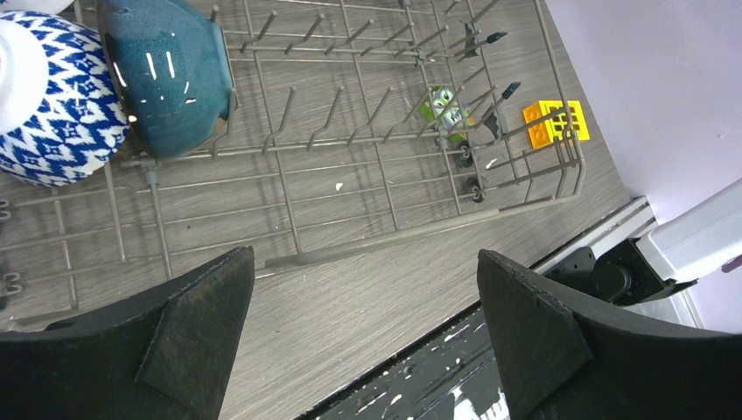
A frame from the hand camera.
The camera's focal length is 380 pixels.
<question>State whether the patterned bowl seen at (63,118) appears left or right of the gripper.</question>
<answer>Left.</answer>
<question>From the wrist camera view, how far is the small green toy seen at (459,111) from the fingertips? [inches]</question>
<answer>15.5 inches.</answer>
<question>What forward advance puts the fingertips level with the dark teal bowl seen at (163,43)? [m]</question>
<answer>0.147 meters.</answer>
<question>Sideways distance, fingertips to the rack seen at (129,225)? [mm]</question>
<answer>Left: 202 millimeters.</answer>
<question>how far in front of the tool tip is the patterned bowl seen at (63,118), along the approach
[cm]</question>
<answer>10.4 centimeters.</answer>
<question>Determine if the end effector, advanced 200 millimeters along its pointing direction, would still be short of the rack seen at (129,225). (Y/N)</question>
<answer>N.</answer>
